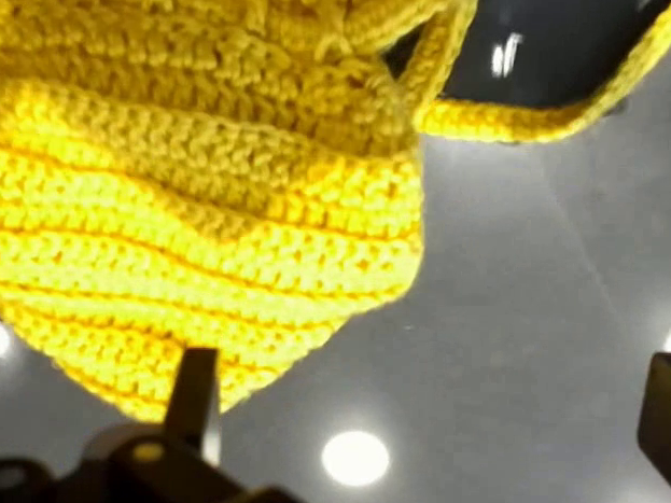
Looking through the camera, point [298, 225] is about 0.250m away.
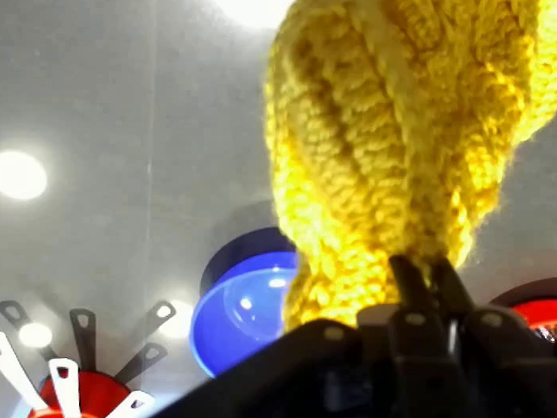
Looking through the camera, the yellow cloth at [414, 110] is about 0.163m away.
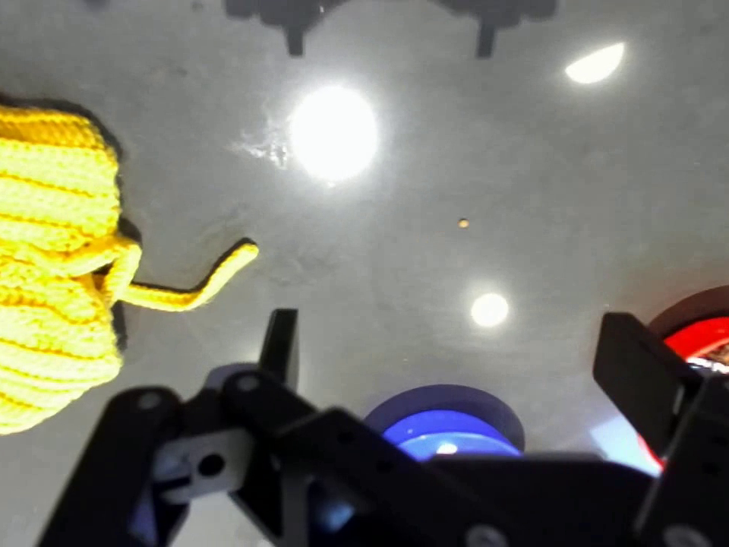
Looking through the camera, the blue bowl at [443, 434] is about 0.406m away.
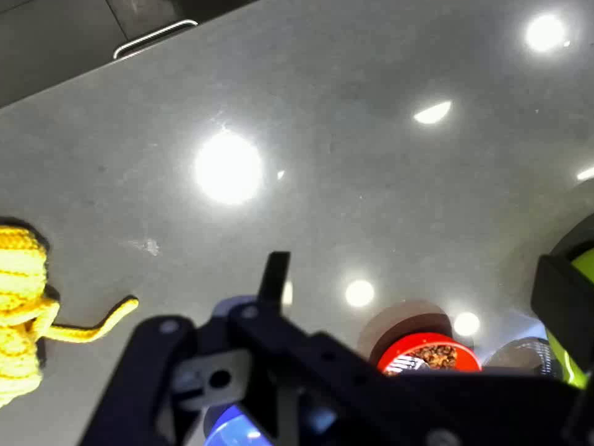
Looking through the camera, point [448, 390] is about 0.088m away.
